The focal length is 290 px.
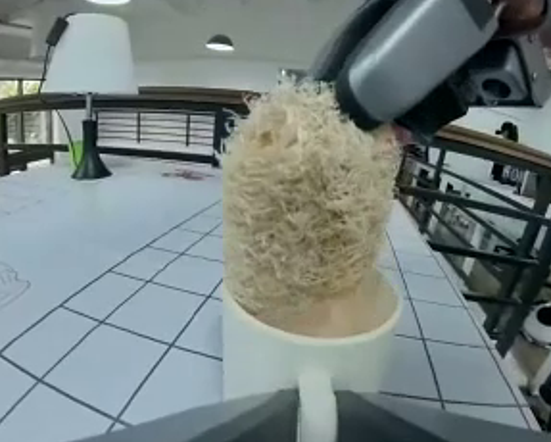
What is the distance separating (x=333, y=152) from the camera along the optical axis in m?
0.09

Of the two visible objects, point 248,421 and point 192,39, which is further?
point 192,39

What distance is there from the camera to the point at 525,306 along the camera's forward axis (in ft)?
3.00

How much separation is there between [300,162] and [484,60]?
0.14 metres

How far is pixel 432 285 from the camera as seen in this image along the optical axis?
321 millimetres

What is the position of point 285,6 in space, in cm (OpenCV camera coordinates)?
(7.8, -400.7, 485.6)

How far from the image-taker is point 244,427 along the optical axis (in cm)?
7.2

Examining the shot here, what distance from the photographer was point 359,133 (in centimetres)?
9.4

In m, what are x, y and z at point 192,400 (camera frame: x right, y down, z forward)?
(-0.054, 0.110, 0.160)

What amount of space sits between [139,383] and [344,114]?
0.641 ft

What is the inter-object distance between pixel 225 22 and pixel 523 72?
6.51m

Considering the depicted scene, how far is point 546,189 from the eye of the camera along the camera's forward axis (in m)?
0.90

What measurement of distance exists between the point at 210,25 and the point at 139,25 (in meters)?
1.57

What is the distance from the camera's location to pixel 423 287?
0.31 meters

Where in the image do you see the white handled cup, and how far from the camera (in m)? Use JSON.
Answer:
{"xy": [267, 364], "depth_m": 0.111}

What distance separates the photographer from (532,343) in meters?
1.09

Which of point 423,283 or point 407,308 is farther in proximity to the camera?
point 423,283

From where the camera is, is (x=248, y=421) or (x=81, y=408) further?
(x=81, y=408)
